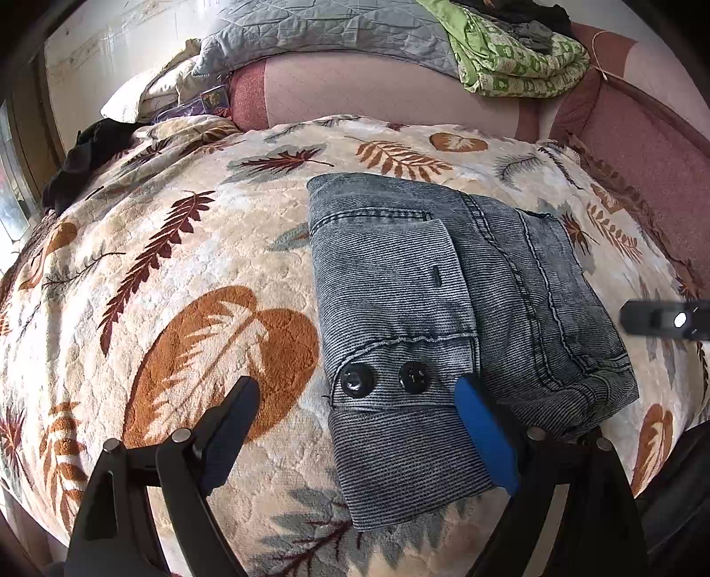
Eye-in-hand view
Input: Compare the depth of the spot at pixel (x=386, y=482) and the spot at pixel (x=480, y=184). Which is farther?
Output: The spot at pixel (x=480, y=184)
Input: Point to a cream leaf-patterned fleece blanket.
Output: (x=187, y=249)
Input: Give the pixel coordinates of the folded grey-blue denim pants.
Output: (x=444, y=320)
